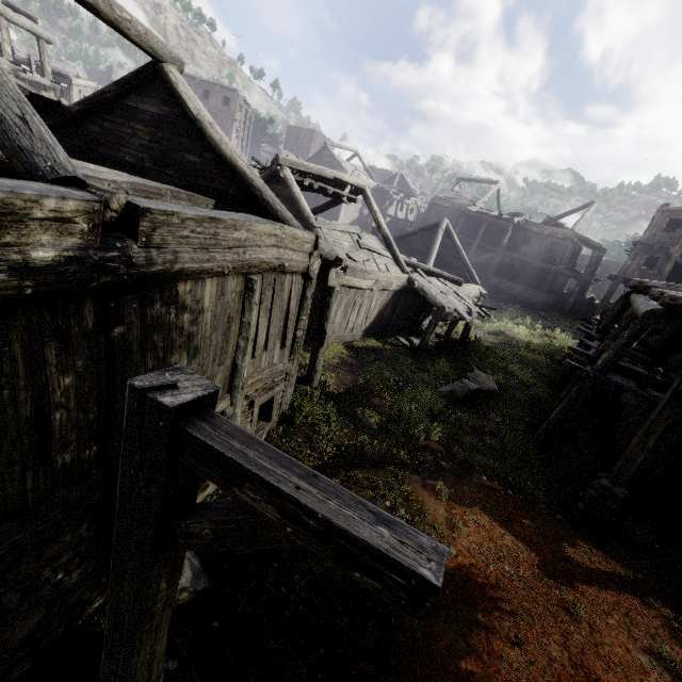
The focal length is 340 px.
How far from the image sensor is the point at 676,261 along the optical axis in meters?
26.6

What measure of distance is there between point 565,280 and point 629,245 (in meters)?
63.1

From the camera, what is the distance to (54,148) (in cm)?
312

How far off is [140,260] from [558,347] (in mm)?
23406

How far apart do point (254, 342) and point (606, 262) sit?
2141 inches

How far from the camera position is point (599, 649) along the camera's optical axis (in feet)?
19.6

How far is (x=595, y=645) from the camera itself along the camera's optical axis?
19.8ft

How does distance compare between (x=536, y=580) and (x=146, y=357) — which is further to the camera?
(x=536, y=580)

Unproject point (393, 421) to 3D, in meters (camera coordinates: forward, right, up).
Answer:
(10.58, 1.64, -2.50)

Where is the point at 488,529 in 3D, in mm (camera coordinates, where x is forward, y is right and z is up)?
(7723, 3342, -4260)

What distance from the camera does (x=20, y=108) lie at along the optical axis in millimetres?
3080

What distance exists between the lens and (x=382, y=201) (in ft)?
142

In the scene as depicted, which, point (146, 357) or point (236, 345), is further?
point (236, 345)

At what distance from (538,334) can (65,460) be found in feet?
89.1

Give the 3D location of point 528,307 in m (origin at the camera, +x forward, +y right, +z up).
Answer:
(29.36, 16.10, 2.89)

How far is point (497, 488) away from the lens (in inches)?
358

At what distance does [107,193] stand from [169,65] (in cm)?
656

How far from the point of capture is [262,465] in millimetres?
1446

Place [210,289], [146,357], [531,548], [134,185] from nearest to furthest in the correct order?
[146,357], [210,289], [134,185], [531,548]

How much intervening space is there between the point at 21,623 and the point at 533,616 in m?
7.55

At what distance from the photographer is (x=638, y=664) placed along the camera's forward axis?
19.5ft

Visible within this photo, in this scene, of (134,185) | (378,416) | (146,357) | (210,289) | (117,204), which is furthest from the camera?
(378,416)

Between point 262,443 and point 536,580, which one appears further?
point 536,580
